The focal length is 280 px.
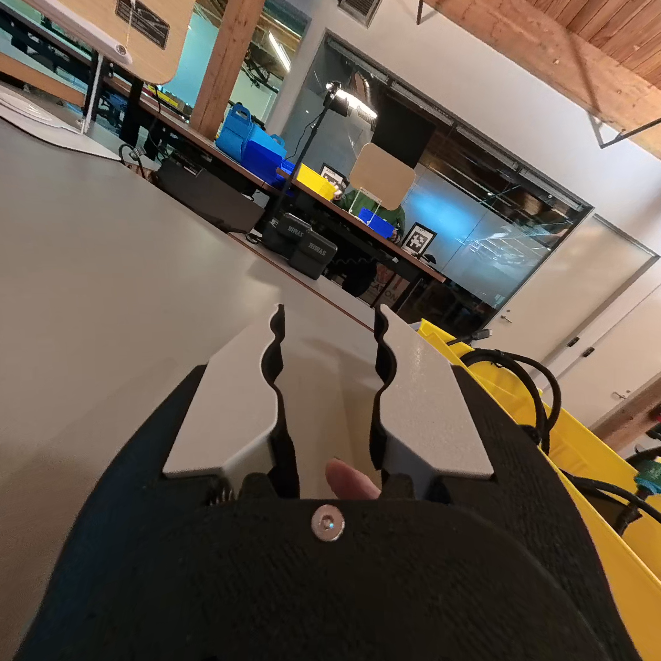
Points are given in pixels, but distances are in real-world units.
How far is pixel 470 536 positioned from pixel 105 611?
58 mm

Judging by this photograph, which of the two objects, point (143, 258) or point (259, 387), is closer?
point (259, 387)

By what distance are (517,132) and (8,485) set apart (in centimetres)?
441.6

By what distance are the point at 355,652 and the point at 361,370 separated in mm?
330

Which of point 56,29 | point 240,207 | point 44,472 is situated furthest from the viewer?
point 56,29

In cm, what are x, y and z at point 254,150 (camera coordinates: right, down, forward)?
(-48.1, -113.9, 175.7)

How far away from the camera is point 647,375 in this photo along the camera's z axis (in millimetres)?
3659

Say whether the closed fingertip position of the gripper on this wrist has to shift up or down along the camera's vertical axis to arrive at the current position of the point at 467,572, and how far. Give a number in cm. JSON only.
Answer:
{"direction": "down", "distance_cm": 5.2}

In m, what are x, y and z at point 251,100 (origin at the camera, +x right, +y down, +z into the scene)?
(-1.067, -3.089, 3.728)

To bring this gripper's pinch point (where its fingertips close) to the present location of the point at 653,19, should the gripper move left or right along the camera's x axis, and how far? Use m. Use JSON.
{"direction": "right", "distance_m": 2.665}

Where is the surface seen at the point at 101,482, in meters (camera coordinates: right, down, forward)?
(-0.050, 0.033, 0.060)

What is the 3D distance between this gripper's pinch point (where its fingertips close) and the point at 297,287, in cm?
36.7

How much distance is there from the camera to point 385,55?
3.159 m

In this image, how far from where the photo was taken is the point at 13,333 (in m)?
0.155

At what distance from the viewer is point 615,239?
328.7 cm

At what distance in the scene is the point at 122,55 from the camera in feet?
1.469

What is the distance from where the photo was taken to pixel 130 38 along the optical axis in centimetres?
45.9

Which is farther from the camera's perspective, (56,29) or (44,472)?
(56,29)

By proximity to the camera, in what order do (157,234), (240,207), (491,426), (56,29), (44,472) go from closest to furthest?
(491,426)
(44,472)
(157,234)
(240,207)
(56,29)

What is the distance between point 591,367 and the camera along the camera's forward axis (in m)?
3.760

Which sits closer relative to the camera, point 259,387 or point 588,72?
point 259,387

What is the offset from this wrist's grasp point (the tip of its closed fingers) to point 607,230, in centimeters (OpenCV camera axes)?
(327.3, -117.1, 311.9)

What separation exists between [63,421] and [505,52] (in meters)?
4.480

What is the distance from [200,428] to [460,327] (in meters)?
4.360

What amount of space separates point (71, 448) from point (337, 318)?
0.386 meters

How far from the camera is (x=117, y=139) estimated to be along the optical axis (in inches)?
26.63

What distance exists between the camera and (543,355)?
3.845m
